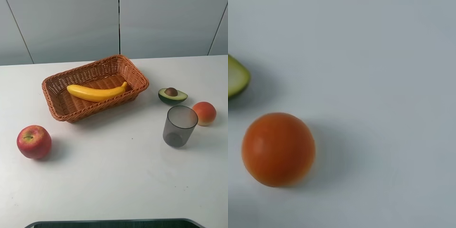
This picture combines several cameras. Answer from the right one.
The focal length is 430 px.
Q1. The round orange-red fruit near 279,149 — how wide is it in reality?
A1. 6.6 cm

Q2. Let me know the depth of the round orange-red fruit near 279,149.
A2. 36.0 cm

